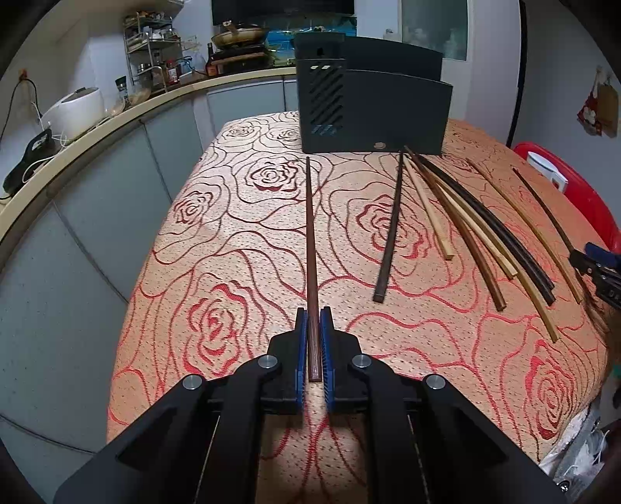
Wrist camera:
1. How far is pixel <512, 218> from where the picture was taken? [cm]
About 19.3 cm from the camera.
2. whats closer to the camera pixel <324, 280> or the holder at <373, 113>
Pixel <324, 280> is closest.
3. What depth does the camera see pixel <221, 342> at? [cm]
Its depth is about 12.2 cm.
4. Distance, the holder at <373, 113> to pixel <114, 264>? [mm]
Straight line: 654 mm.
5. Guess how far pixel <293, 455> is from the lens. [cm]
About 8.1 cm from the camera.
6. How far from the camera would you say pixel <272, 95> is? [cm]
It's about 90.6 cm away.
